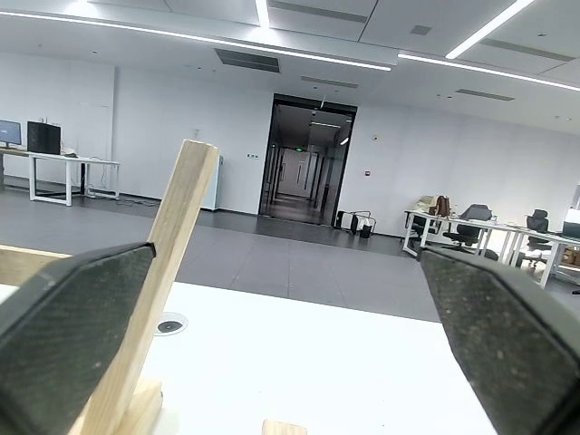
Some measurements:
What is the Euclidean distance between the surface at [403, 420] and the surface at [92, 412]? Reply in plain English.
As the crow flies, the surface at [403, 420] to the surface at [92, 412] is 27 cm.
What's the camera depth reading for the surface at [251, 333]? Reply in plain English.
The distance between the lens and the surface at [251, 333] is 37 cm.
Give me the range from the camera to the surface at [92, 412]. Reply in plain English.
The camera sees the surface at [92, 412] at a depth of 19 cm.
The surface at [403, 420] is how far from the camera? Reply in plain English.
In camera coordinates, the surface at [403, 420] has a depth of 27 cm.
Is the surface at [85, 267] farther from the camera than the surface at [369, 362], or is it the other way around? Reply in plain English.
Comparing the surface at [369, 362] and the surface at [85, 267], the more distant object is the surface at [369, 362].
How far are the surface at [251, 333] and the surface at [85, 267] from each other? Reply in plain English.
The segment joining the surface at [251, 333] and the surface at [85, 267] has a length of 34 cm.
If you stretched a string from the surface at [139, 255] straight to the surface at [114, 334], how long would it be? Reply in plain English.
In the real scene, the surface at [139, 255] and the surface at [114, 334] are separated by 2 cm, point to point.
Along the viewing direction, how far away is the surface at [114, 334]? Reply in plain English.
The surface at [114, 334] appears at a camera distance of 8 cm.
